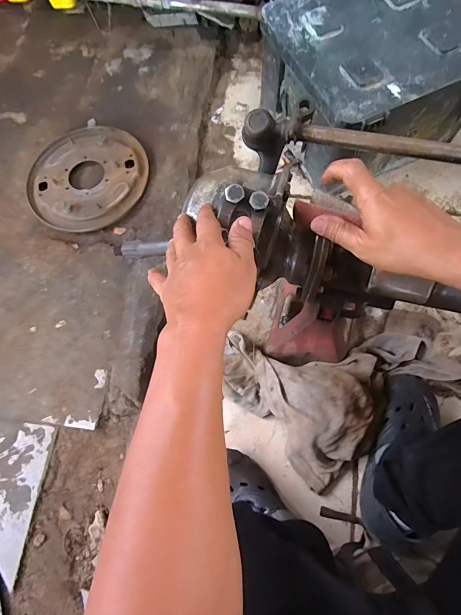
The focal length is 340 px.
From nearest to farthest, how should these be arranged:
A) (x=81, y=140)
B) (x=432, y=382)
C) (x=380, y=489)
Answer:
(x=380, y=489)
(x=432, y=382)
(x=81, y=140)

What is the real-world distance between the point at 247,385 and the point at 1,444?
0.486 metres

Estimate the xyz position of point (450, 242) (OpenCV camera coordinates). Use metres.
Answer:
(0.175, -0.052, 0.269)

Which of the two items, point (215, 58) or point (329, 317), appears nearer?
point (329, 317)

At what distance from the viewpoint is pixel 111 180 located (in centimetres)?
79.9

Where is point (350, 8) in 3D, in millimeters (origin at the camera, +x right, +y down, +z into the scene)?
(243, -605, 684)

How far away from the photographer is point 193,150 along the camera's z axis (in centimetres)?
83.6

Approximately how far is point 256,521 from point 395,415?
37.6 centimetres

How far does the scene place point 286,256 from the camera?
411 mm

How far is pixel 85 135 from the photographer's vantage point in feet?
2.733

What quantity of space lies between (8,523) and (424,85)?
1082mm

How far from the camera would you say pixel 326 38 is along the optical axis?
66.0cm

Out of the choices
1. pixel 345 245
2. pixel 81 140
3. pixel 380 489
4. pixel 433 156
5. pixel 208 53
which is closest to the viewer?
pixel 345 245

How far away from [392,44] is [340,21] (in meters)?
0.113

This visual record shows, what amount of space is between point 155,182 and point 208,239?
22.80 inches

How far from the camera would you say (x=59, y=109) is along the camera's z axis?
88.9 cm

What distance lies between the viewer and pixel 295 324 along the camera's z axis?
61.1cm

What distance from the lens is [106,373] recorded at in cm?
68.1

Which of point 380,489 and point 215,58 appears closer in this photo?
point 380,489

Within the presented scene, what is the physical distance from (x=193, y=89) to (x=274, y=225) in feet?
2.353

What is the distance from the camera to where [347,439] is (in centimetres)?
56.6

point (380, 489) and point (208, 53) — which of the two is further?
point (208, 53)

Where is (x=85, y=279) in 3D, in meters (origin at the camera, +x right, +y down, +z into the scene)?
(-0.320, -0.063, 0.748)
